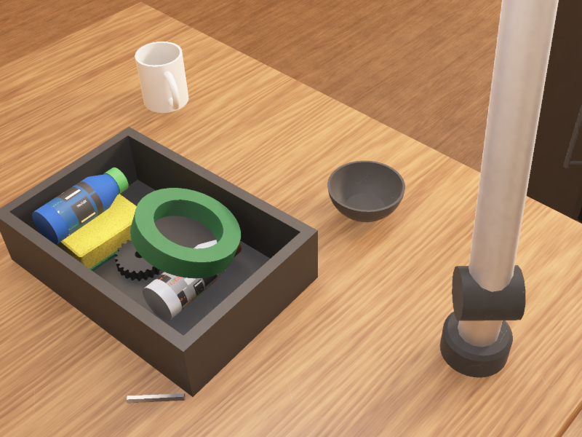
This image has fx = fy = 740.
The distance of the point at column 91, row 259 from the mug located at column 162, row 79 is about 31.7 cm.
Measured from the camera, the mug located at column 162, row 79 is 103.7 cm away.
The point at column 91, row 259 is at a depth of 83.7 cm.
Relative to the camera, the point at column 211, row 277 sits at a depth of 80.4 cm.
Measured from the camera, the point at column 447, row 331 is 73.7 cm away.
